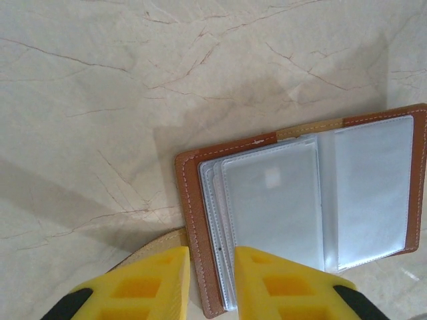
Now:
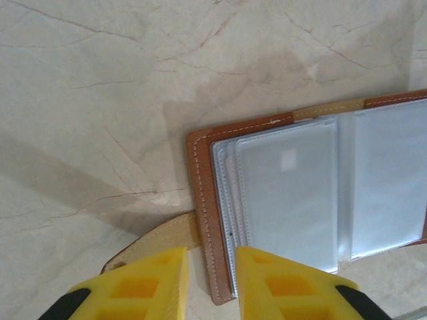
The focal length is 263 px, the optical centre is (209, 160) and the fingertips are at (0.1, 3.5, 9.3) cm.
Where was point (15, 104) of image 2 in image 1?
[14, 132]
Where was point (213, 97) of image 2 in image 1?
[200, 120]
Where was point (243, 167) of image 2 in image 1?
[229, 185]
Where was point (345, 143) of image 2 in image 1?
[326, 160]
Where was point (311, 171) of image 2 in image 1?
[295, 187]
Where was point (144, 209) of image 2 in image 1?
[136, 226]
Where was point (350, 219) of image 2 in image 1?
[335, 231]
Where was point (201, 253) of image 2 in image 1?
[191, 267]
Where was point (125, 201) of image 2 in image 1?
[118, 220]
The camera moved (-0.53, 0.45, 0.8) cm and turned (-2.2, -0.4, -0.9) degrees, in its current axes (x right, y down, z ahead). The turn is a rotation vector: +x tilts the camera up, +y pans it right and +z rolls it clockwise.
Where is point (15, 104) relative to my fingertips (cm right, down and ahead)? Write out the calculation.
In image 1: (14, 132)
Lens distortion: small
With the camera's turn undone = (14, 132) rotated by (2.2, 0.4, 0.9) degrees = (16, 119)
Shift in y = 119 - 104 = 15 px
Pixels from centre = 119 - 160 = -41 px
Depth = (focal length * move down - pixels from centre * move ahead) / shift = (263 * 0.45 - (-41) * 0.8) / 15 = (118.35 - (-32.8)) / 15 = 151.15 / 15 = 10.1 cm
Right of the camera: about -7.6 cm
Down from the camera: about -2.2 cm
From the fingertips = (right, down, depth) - fingertips = (-7.6, -2.2, 10.1) - (0.1, 3.5, 9.3) = (-7.7, -5.7, 0.8) cm
Is that point where the fingertips would close? no
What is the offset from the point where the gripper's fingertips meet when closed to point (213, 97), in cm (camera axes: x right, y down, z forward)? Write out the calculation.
In image 1: (200, 120)
Lens distortion: small
With the camera's turn undone = (200, 120) rotated by (2.2, 0.4, 0.9) degrees = (202, 109)
Shift in y = 109 - 97 = 12 px
Pixels from centre = 109 - 160 = -51 px
Depth = (focal length * move down - pixels from centre * move ahead) / shift = (263 * 0.45 - (-51) * 0.8) / 12 = (118.35 - (-40.8)) / 12 = 159.15 / 12 = 13.3 cm
Right of the camera = (x - centre x) * depth / focal length = (213 - 209) * 13.3 / 263 = 0.2 cm
Down from the camera = (y - centre y) * depth / focal length = (97 - 160) * 13.3 / 263 = -3.2 cm
From the fingertips = (right, down, depth) - fingertips = (0.2, -3.2, 13.3) - (0.1, 3.5, 9.3) = (0.1, -6.7, 4.0) cm
Is that point where the fingertips would close? no
